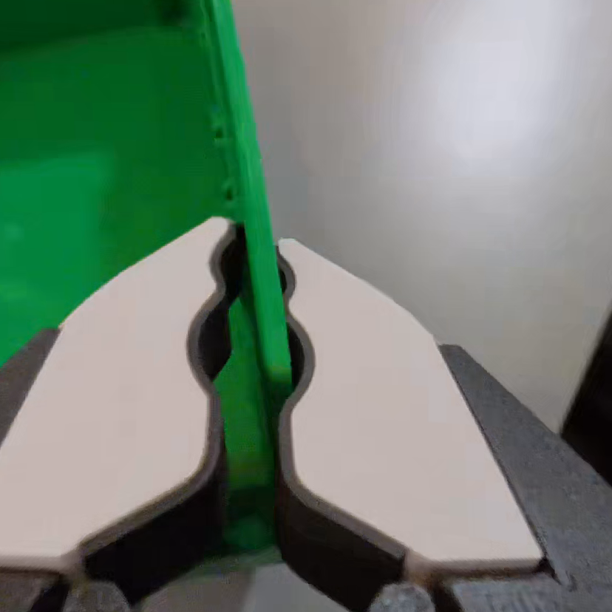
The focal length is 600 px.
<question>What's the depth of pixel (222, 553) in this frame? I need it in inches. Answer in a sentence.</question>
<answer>In camera coordinates, pixel (222, 553) has a depth of 4.9 in.</answer>
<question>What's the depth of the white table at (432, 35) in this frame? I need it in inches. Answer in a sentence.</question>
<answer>In camera coordinates, the white table at (432, 35) has a depth of 11.9 in.</answer>
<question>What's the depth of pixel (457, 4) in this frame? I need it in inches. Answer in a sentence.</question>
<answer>In camera coordinates, pixel (457, 4) has a depth of 12.3 in.</answer>
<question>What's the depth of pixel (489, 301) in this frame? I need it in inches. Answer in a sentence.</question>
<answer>In camera coordinates, pixel (489, 301) has a depth of 8.7 in.</answer>
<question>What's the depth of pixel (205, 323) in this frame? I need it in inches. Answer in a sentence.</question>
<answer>In camera coordinates, pixel (205, 323) has a depth of 3.9 in.</answer>
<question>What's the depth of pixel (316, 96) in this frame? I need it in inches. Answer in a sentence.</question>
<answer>In camera coordinates, pixel (316, 96) has a depth of 11.1 in.</answer>
